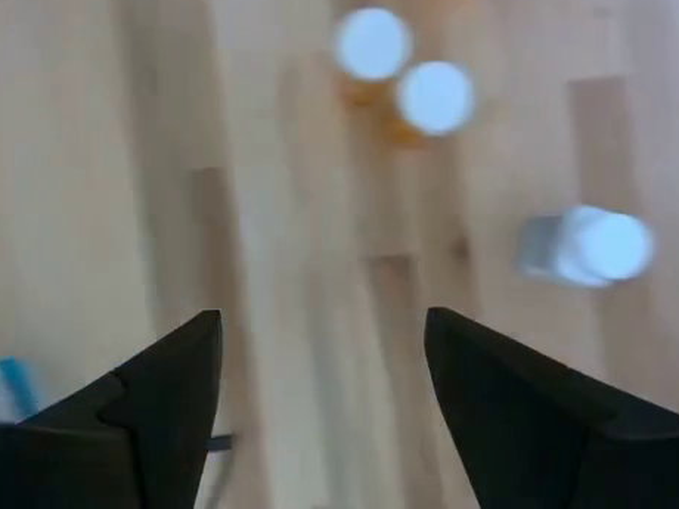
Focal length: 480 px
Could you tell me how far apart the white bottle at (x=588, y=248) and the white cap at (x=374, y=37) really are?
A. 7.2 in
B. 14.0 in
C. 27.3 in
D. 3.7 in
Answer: A. 7.2 in
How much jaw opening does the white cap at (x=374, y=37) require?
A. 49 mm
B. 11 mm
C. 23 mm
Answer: A. 49 mm
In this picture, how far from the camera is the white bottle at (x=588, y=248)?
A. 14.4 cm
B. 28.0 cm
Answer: B. 28.0 cm
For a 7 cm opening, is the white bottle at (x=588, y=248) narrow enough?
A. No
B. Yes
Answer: B. Yes
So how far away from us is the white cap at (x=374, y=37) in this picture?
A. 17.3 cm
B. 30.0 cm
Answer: B. 30.0 cm
